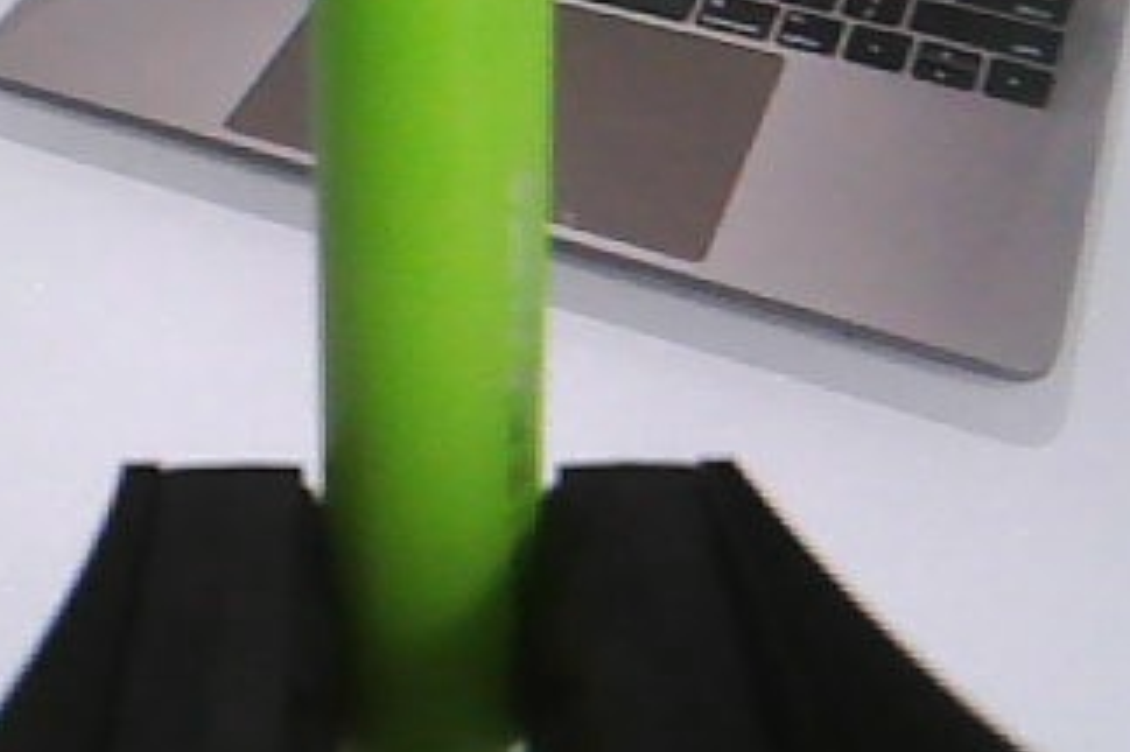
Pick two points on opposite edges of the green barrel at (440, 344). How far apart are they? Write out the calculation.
Physical size ≈ 1.4 cm
Edge pixels: (323, 344), (544, 344)
Size in pixels = 544 - 323 = 221 px
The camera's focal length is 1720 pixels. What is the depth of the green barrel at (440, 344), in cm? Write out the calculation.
Depth = focal length · physical size / size in pixels = 1720 · 1.4 / 221 = 10.9 cm
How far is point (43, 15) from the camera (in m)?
0.507
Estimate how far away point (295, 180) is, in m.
0.468
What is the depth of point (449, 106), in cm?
9.9
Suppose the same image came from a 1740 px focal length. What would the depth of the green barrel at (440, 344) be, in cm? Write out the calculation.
Depth = focal length · physical size / size in pixels = 1740 · 1.4 / 221 = 11.0 cm
